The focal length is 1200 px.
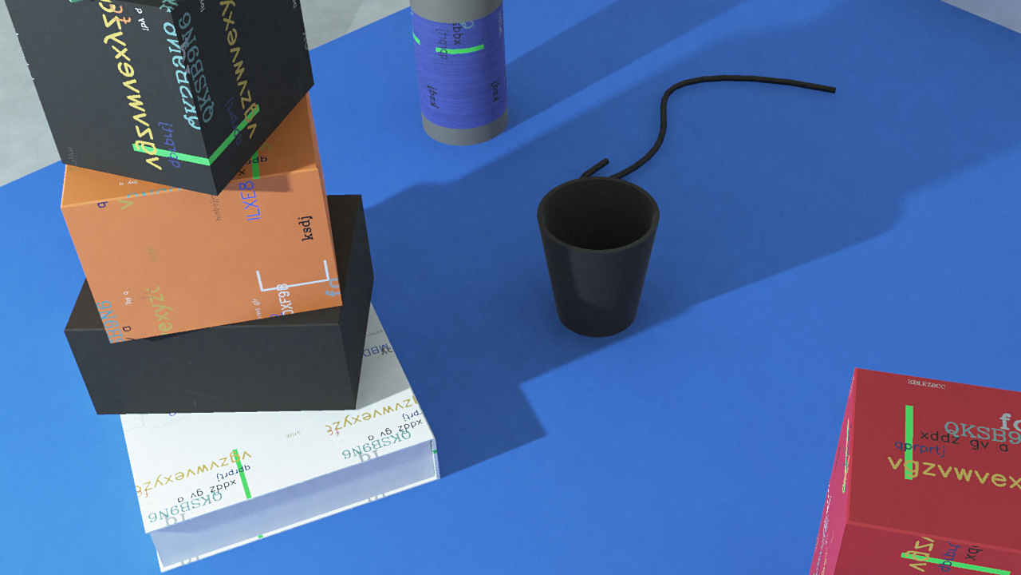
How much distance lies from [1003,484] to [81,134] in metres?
0.414

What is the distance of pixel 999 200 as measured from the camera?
82.1cm

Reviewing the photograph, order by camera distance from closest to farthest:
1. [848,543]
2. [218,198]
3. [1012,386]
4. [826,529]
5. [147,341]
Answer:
[848,543] → [826,529] → [218,198] → [147,341] → [1012,386]

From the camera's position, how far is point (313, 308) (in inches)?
24.30

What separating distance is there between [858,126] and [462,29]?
0.995 ft

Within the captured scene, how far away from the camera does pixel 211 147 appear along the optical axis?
0.534m

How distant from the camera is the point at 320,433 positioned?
0.644 metres

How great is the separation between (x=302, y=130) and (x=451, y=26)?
0.882ft

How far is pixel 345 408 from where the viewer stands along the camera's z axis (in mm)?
653

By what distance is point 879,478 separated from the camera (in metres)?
0.407

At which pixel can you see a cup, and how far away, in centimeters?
(597, 276), 69.4 centimeters

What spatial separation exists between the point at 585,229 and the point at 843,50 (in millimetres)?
349

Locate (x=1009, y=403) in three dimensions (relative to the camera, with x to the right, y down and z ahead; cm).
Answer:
(17.8, 4.1, 43.0)

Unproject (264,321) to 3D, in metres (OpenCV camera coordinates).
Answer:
(-0.125, 0.017, 0.614)

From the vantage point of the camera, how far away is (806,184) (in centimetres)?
84.2

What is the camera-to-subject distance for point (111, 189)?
0.555 metres

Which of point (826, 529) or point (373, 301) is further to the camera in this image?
point (373, 301)

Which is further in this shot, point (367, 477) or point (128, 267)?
point (367, 477)
